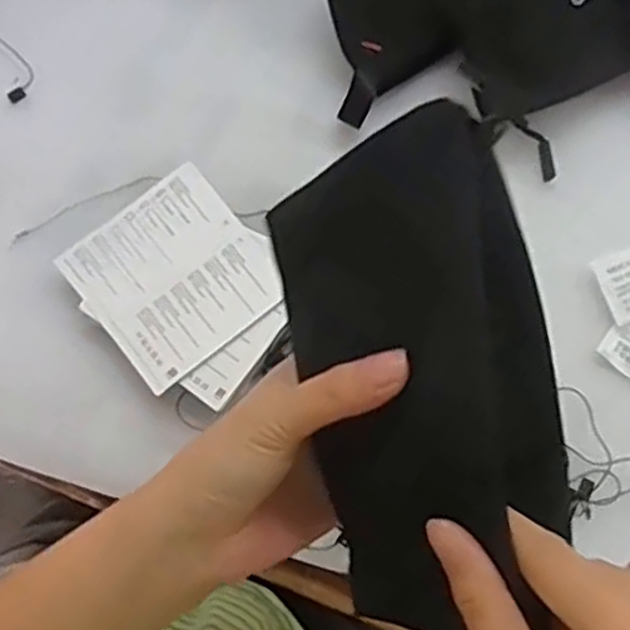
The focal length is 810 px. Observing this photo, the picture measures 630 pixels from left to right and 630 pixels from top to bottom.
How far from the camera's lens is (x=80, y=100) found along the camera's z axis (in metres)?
0.51

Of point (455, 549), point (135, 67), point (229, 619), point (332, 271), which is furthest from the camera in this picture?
point (135, 67)

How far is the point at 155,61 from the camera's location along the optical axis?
0.51m

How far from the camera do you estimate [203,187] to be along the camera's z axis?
18.53 inches

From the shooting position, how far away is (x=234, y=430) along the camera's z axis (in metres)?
0.30

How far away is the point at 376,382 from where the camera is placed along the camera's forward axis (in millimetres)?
268

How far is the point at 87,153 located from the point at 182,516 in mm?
274

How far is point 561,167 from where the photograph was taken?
0.48 metres

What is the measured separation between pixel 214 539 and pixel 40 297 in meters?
0.22

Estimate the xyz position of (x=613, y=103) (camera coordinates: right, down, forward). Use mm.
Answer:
(180, -127, 488)

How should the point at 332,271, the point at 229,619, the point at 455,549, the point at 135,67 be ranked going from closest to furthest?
the point at 455,549 < the point at 332,271 < the point at 229,619 < the point at 135,67

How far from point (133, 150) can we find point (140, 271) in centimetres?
8.4

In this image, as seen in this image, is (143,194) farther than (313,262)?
Yes

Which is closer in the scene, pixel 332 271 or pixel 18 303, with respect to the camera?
pixel 332 271

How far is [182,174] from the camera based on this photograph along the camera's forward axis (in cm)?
47.4

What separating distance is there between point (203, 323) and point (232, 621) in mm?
157

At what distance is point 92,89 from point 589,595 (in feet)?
1.36

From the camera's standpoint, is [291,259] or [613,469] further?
[613,469]

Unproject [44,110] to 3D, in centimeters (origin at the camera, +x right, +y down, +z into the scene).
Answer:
(-16.6, -12.5, 50.7)

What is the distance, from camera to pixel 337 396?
0.907ft

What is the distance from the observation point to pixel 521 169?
478 mm

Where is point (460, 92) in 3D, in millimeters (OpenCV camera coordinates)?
(85, -130, 475)

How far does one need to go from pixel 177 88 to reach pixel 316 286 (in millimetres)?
260
